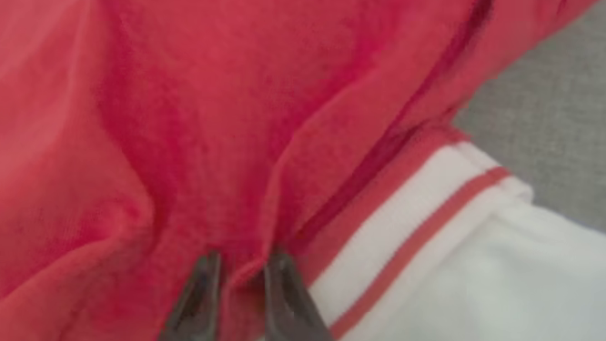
1. How far into the scene is the spot at pixel (565, 308), counting from the camera in mm?
84
2. Figure out whether the spot at pixel (570, 287) or the spot at pixel (572, 53) is nearer the camera.
spot at pixel (570, 287)
3. Okay, the spot at pixel (535, 110) versus the spot at pixel (600, 294): which one's closer to the camera?
spot at pixel (600, 294)
